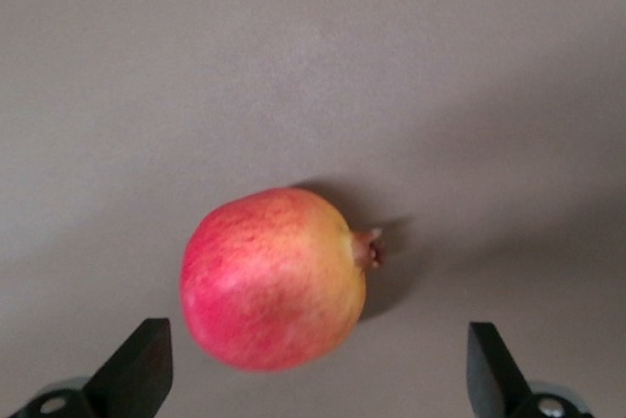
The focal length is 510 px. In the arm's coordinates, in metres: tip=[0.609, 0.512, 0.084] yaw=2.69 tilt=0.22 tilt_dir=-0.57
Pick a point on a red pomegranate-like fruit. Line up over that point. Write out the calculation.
Red pomegranate-like fruit: at (277, 278)
Where the gripper would land: (344, 300)
Gap right in the picture ≈ -0.022 m
Gap up in the picture ≈ 0.011 m
Picture right, in the arm's axes = (cos(yaw), sin(yaw)) = (cos(2.69), sin(2.69)) = (-0.900, 0.436)
Picture up, in the arm's axes = (-sin(yaw), cos(yaw)) = (-0.436, -0.900)
Move = gap right × picture right + gap up × picture up = -0.022 × (-0.900, 0.436) + 0.011 × (-0.436, -0.900) = (0.015, -0.019) m
Goal = tip + move = (0.609, 0.512) + (0.015, -0.019) = (0.624, 0.493) m
Length of the move = √(0.015² + (-0.019)²) = 0.024 m
Lined up already (within 0.02 m)? 0.024 ≥ 0.02, so no
